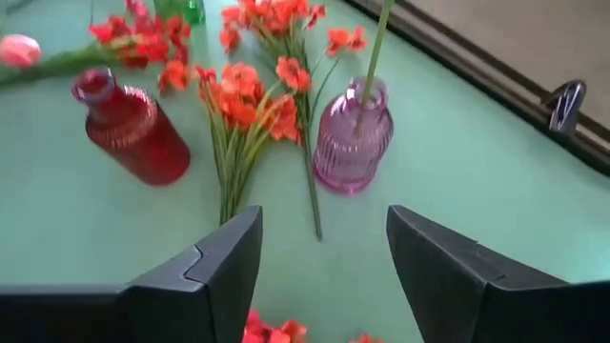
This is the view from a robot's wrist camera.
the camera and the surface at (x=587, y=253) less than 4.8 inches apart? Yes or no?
no
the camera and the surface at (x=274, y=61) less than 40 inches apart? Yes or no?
yes
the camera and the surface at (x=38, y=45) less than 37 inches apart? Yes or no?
yes
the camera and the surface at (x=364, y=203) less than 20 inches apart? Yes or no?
yes
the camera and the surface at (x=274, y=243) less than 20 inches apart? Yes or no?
yes
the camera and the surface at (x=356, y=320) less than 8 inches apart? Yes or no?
no
